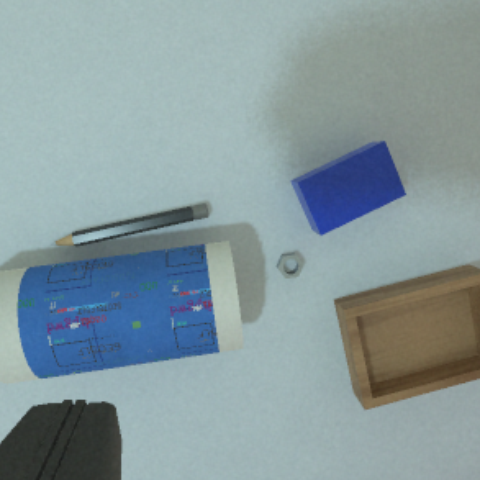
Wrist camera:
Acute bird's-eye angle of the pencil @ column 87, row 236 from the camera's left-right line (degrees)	12
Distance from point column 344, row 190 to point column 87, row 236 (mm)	172
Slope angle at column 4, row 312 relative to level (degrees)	29
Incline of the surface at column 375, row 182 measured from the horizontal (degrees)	0
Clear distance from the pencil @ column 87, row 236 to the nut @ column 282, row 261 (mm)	58
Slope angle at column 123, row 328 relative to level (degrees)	2
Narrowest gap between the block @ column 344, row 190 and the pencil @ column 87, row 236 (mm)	60
